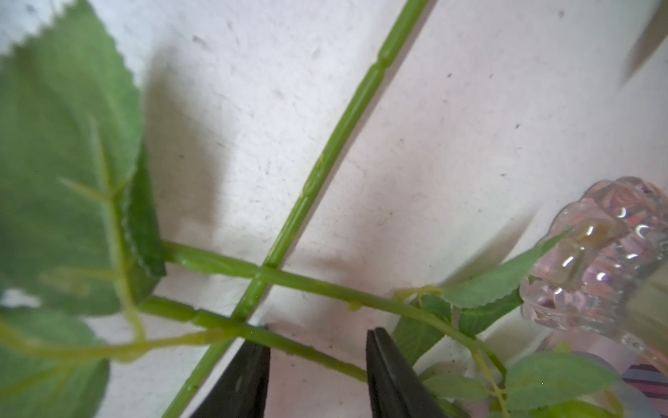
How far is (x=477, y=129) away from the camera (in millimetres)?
91

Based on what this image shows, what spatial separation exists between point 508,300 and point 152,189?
0.181 m

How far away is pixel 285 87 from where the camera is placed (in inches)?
2.64

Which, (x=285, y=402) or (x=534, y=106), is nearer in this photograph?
(x=534, y=106)

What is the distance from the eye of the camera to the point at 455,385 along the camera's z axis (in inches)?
5.61

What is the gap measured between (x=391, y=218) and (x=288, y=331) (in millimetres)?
62

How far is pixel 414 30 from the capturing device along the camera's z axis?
72mm

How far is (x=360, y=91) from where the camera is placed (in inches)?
2.88

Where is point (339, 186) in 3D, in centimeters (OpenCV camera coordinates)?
(0.6, -0.7, 8.3)

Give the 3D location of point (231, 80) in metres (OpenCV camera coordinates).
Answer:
(-0.025, -0.032, 0.063)

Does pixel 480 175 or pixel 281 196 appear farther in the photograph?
pixel 480 175

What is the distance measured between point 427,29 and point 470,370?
0.601ft

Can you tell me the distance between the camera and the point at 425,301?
0.113m

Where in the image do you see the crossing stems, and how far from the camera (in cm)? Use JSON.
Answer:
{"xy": [256, 283], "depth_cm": 8.5}

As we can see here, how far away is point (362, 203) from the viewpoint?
0.288 feet

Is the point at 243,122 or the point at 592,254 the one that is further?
the point at 592,254

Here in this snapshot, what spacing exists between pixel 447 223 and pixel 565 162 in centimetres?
6.6

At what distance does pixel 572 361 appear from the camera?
0.112 meters
